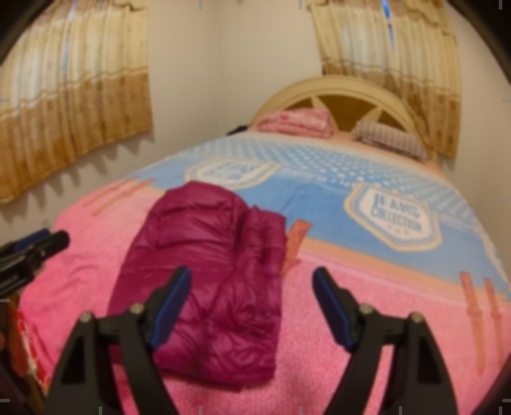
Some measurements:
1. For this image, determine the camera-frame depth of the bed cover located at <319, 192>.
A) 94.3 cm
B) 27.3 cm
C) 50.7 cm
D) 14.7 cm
C
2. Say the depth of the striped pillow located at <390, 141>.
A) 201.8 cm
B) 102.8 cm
B
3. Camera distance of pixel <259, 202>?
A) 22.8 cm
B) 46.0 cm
B
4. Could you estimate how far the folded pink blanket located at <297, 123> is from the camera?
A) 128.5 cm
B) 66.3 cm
A
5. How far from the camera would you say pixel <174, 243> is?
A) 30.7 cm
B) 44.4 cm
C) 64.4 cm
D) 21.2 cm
D
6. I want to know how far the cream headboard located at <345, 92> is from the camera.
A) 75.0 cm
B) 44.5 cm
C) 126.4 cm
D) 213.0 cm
C
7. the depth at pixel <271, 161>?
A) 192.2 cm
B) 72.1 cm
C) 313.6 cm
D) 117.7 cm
B
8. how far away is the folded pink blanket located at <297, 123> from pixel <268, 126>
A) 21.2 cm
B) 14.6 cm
A
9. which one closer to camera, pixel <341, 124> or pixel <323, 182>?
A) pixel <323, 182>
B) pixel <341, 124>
A
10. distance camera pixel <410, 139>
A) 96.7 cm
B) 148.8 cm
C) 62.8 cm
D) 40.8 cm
A
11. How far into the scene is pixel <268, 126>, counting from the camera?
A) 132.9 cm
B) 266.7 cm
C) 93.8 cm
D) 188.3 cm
A
